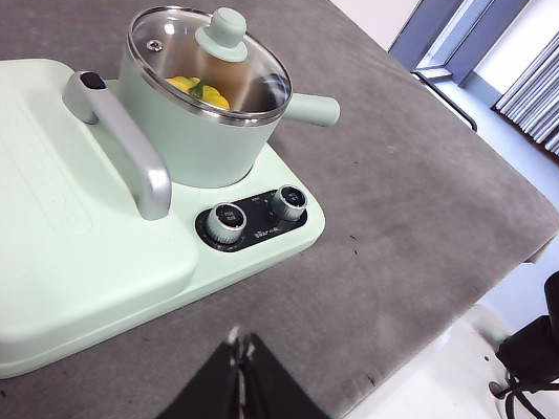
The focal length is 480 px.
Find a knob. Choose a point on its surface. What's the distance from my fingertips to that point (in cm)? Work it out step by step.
Where the fingertips would meet: pixel (245, 350), depth ≈ 12.3 cm
Knob: pixel (226, 220), depth ≈ 42.1 cm
Ahead = object depth - fingertip depth = 42.1 - 12.3 = 29.8 cm
Right of the fingertips ≈ -1.5 cm
Down from the fingertips ≈ -4.4 cm
Distance = √(ahead² + right² + down²) = √(29.8² + (-1.5)² + (-4.4)²) = 30.2 cm
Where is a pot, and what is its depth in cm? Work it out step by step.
Location: (202, 88)
Edges: (165, 6), (260, 149)
Apparent size = √((260 - 165)² + (149 - 6)²) = 172 px
True size ≈ 16.0 cm
Distance = focal length · true size / apparent size = 480 · 16.0 / 172 = 44.7 cm
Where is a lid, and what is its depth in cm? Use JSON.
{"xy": [199, 57], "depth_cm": 42.3}
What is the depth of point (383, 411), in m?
0.442
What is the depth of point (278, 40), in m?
0.856
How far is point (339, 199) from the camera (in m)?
0.628
